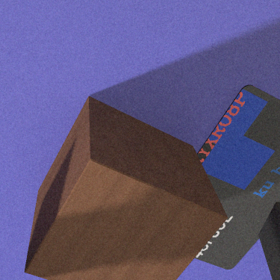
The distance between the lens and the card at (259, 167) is 0.179 metres.
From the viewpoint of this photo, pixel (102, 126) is 0.137 metres away.
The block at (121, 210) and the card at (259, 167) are 0.082 metres apart.
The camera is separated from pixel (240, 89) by 0.162 metres.
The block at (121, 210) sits 0.122 metres from the camera.
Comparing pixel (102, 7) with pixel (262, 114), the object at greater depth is pixel (262, 114).
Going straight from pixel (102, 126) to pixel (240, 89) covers 0.060 metres.
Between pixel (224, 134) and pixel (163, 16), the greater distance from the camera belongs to pixel (224, 134).
